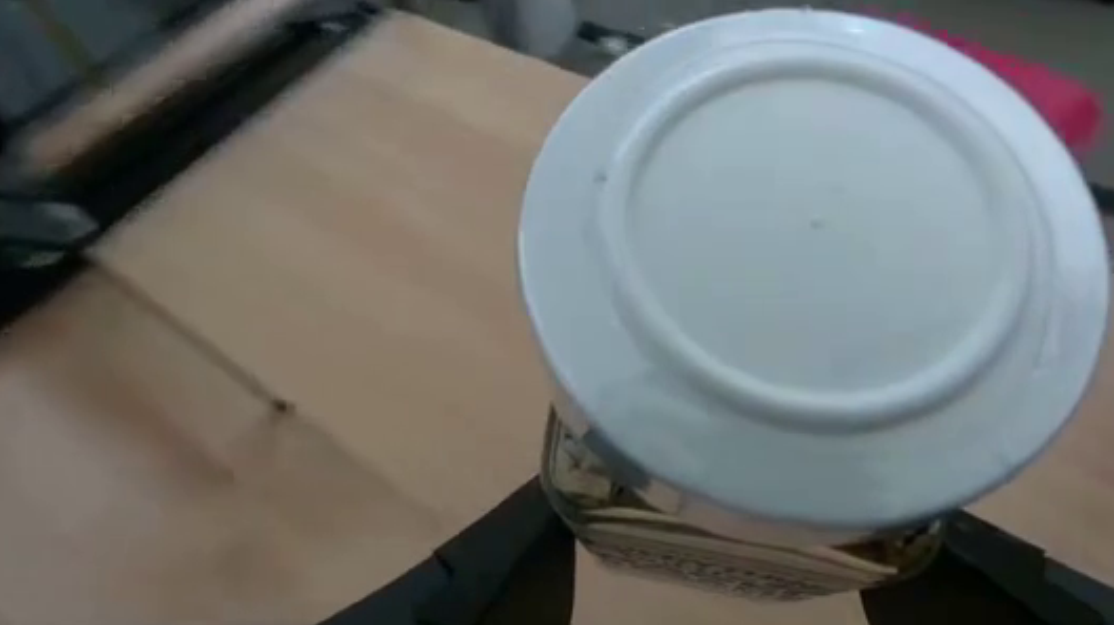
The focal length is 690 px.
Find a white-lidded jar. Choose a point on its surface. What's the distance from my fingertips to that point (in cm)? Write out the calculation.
Where the fingertips would meet: pixel (716, 492), depth ≈ 10.9 cm
White-lidded jar: pixel (816, 251), depth ≈ 5.1 cm
Forward = object depth - fingertip depth = 5.1 - 10.9 = -5.8 cm
Right of the fingertips ≈ 0.2 cm
Down from the fingertips ≈ -2.8 cm
Distance = sqrt(forward^2 + right^2 + down^2) = sqrt((-5.8)^2 + 0.2^2 + (-2.8)^2) = 6.4 cm
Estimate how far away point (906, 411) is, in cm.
4.8
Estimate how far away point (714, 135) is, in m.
0.05
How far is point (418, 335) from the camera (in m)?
0.26
